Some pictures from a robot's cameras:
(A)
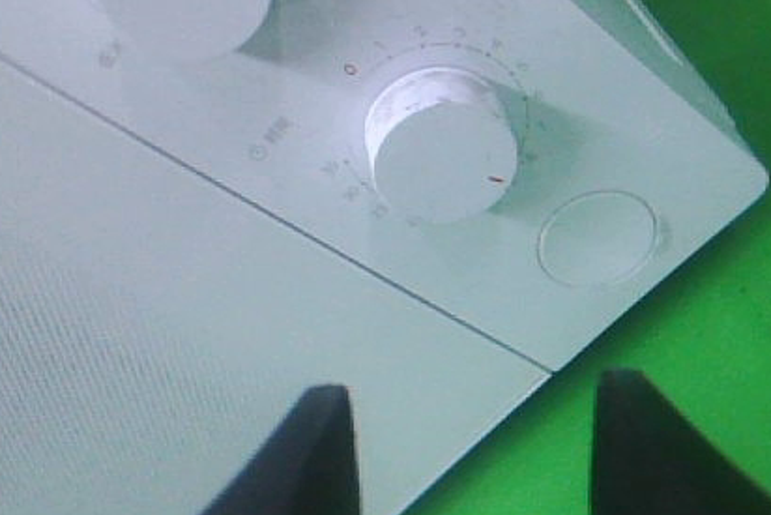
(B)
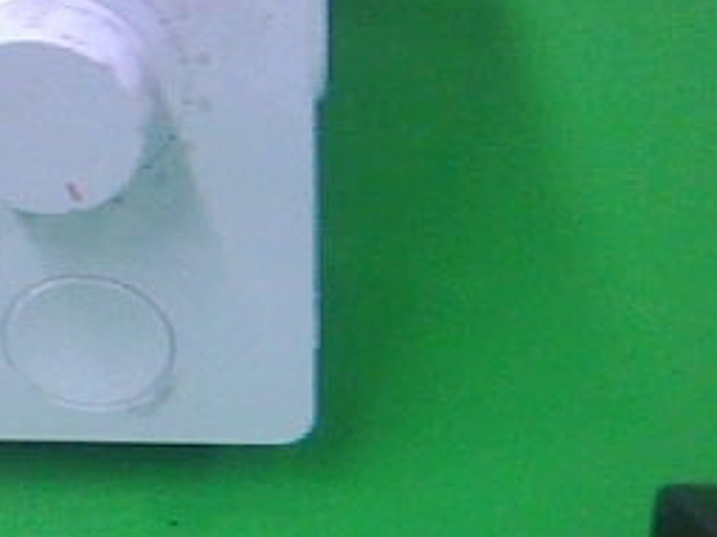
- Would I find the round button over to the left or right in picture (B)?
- Left.
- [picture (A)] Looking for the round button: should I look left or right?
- Right.
